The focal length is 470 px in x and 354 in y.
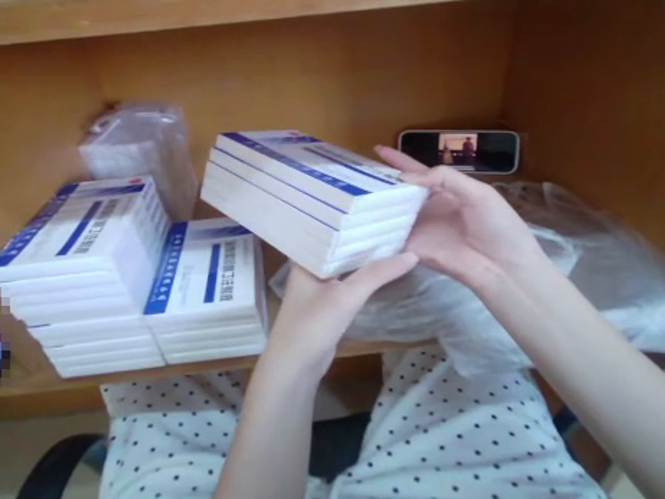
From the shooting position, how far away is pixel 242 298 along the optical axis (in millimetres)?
352

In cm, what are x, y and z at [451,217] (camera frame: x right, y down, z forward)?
(8.2, -3.1, 33.7)

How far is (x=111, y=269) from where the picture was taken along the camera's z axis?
0.983ft

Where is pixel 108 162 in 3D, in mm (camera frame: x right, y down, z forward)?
(-225, -114, 444)

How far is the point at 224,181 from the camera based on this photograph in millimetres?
332

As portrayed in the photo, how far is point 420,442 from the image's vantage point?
49.2 cm

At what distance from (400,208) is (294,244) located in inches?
2.85

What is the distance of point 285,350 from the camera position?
281 mm

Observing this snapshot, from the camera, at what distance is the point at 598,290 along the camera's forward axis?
0.441 meters

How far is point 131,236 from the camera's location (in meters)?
0.335

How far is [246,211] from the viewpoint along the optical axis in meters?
0.326

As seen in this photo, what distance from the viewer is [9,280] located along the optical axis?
29.0cm

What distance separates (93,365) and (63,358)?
0.074ft

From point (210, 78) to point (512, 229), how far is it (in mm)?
442

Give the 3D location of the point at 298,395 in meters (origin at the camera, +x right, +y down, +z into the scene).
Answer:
(-0.020, 0.102, 0.288)

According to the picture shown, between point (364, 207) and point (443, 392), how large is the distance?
353 mm
